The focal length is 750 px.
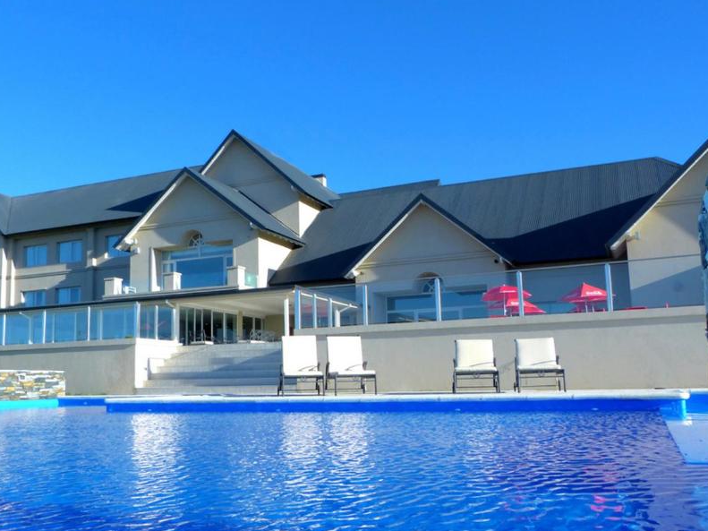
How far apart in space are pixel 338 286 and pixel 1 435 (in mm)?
10247

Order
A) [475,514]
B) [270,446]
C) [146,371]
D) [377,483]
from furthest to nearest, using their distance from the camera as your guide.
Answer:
[146,371] > [270,446] > [377,483] > [475,514]

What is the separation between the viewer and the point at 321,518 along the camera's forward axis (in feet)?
15.3

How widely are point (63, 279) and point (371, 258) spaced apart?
1782 centimetres

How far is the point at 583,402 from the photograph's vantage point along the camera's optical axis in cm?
1251

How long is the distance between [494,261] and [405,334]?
7500 mm

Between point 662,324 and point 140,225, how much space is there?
69.5ft

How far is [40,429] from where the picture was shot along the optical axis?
38.1 ft

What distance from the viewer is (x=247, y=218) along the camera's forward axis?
92.1ft

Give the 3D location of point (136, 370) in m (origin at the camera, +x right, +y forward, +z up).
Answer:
(-6.58, 22.37, -3.17)

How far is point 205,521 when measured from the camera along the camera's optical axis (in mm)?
4650

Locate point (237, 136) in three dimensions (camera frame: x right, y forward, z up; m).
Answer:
(-5.17, 32.80, 5.72)

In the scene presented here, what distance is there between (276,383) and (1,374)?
7.68 meters

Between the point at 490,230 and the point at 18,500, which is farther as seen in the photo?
the point at 490,230

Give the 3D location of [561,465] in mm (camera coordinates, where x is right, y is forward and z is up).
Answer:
(1799, 6610, -1731)

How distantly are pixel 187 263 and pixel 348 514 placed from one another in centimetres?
2633

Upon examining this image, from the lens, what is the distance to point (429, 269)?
82.8 ft

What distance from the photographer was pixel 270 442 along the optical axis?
887 cm

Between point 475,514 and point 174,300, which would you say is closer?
point 475,514

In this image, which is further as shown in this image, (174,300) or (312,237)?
(312,237)

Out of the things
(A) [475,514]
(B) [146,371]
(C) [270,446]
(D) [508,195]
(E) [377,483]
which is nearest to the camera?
(A) [475,514]

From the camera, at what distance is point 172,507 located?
5.09 m

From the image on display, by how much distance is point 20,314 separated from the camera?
2508 centimetres
